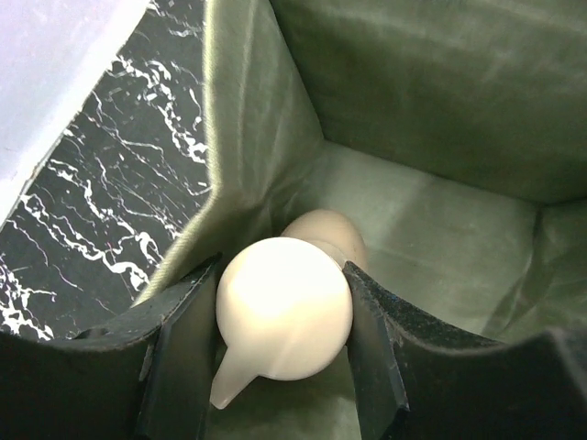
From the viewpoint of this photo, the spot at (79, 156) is 17.9 inches away.
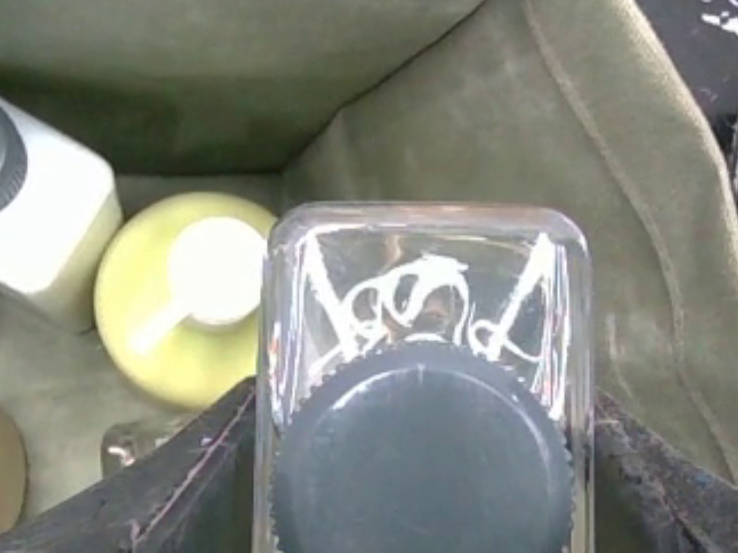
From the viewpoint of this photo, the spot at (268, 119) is 13.1 inches away.
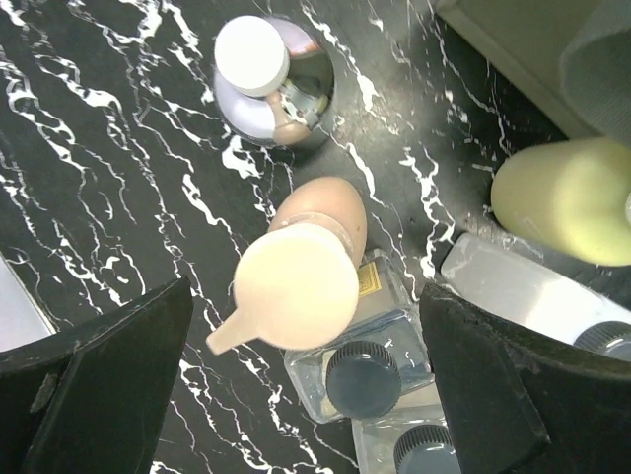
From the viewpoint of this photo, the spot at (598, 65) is 6.4 inches away.
